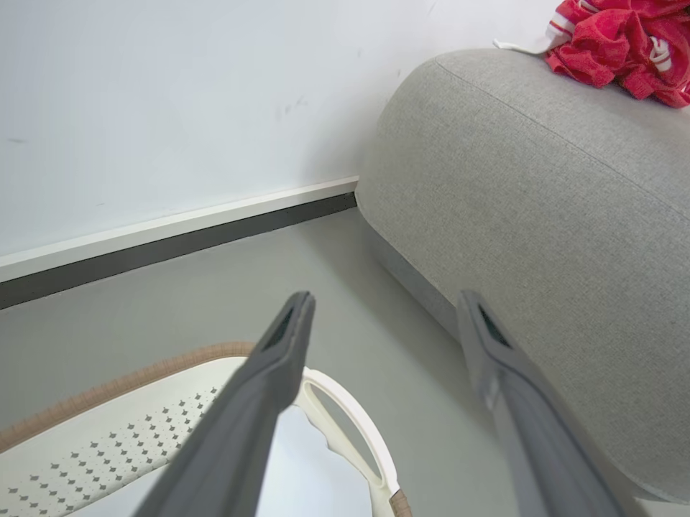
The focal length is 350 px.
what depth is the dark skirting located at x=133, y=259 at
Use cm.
around 49.6 cm

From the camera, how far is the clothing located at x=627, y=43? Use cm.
around 33.4 cm

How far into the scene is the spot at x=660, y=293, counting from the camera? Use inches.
around 10.2 in

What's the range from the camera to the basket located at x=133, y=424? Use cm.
around 27.2 cm

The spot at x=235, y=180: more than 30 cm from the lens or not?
yes

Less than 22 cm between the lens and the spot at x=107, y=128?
no

